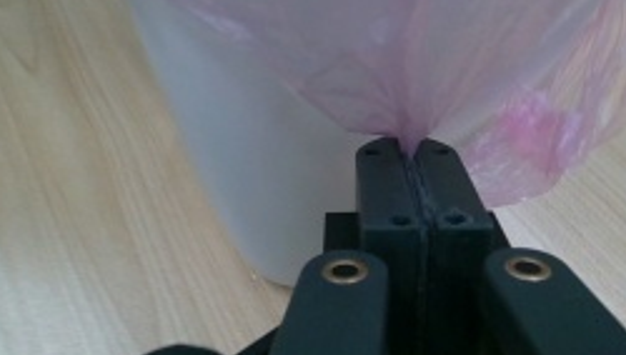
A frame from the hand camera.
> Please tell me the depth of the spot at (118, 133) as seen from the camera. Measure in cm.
Around 22.6 centimeters
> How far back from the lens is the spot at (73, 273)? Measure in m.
Around 0.196 meters
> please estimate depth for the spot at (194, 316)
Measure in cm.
Around 18.7 centimeters
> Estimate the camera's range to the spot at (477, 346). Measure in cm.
Around 8.0 centimeters
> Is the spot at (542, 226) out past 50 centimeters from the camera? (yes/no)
No
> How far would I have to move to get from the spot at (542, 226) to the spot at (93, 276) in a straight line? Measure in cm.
Around 16.4 centimeters
